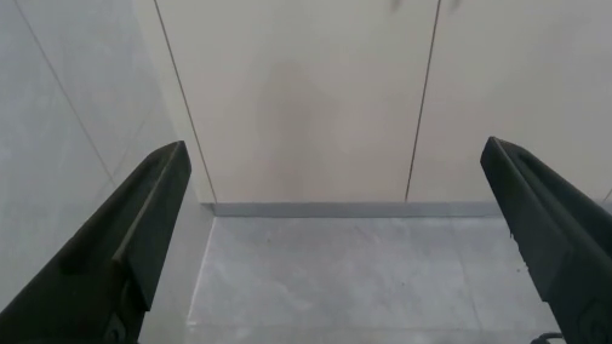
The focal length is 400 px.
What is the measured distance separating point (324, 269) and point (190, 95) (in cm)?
45.4

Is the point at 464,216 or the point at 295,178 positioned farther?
the point at 464,216

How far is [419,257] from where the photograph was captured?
84.4 cm

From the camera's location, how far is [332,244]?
881 millimetres

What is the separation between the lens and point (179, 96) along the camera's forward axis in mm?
603

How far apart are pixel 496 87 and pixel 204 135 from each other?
45.3 cm

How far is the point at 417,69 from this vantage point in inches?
21.84

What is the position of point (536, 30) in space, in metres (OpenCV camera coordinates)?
(0.305, -0.187, 0.515)

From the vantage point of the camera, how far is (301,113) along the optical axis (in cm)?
60.6

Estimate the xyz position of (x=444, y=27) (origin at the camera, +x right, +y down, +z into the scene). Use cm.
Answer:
(18.1, -19.0, 51.5)

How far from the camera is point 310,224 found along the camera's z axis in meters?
0.92

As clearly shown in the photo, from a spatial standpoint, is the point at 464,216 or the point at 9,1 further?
the point at 464,216

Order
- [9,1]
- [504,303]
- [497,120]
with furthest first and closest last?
[504,303], [497,120], [9,1]

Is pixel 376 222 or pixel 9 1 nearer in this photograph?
pixel 9 1

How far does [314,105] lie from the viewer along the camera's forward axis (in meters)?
0.60

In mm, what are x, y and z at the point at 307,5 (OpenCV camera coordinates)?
(1, -213, 503)

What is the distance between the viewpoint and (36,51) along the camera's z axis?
1.183ft

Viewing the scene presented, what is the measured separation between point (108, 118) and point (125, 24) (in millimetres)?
127

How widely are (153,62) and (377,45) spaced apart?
1.053ft

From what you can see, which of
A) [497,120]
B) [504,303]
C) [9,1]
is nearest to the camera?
[9,1]

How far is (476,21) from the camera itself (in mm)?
509

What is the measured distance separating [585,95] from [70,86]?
67.8 cm

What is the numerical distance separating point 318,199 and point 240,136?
0.22 metres
